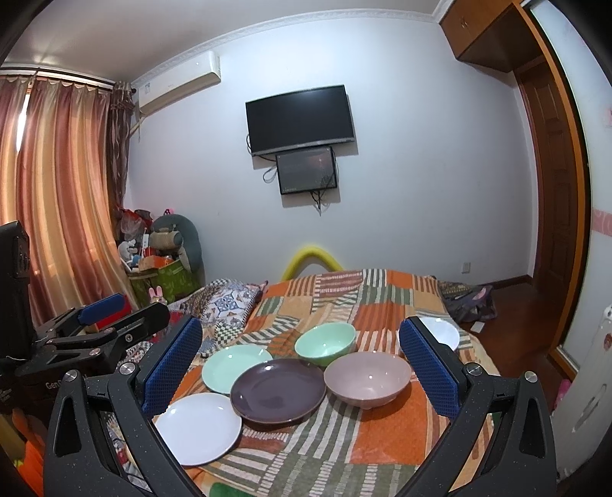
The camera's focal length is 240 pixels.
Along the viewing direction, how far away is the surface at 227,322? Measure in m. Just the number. 0.88
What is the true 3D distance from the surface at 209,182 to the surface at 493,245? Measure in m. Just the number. 2.40
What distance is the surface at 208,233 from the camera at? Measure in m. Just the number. 1.82
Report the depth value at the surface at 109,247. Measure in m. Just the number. 1.41
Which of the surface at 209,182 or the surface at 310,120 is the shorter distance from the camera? surface at 310,120
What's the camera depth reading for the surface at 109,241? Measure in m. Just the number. 1.43
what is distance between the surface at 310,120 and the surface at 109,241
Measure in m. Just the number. 1.78
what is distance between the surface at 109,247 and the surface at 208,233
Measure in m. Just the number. 0.86
